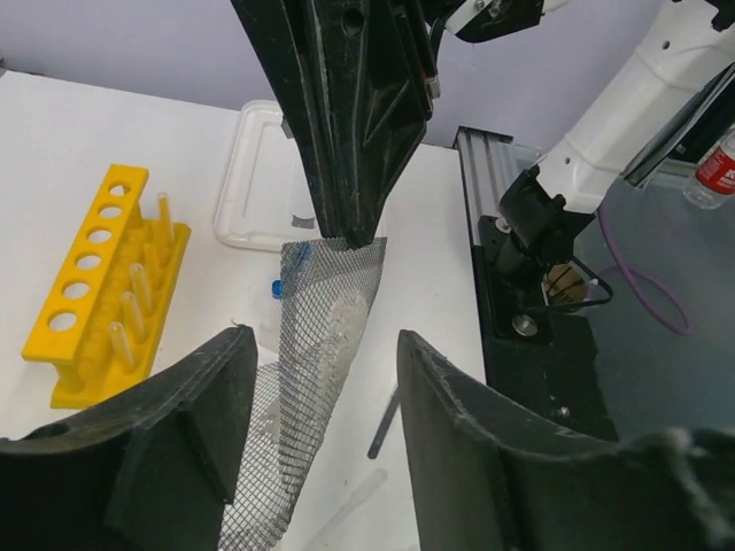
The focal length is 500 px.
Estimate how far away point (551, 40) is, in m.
0.715
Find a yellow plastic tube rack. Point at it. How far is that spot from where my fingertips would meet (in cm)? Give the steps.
Where the fingertips would meet: at (323, 336), depth: about 14.9 cm
Yellow plastic tube rack: at (115, 295), depth: about 45.4 cm
Forward = object depth - fingertip depth = 45.4 - 14.9 = 30.5 cm
Right of the fingertips: about -20.0 cm
Down from the fingertips: about -0.3 cm
Straight-line distance = sqrt(forward^2 + right^2 + down^2) = sqrt(30.5^2 + (-20.0)^2 + (-0.3)^2) = 36.5 cm
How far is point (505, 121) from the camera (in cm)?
81.2
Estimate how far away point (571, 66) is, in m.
0.739
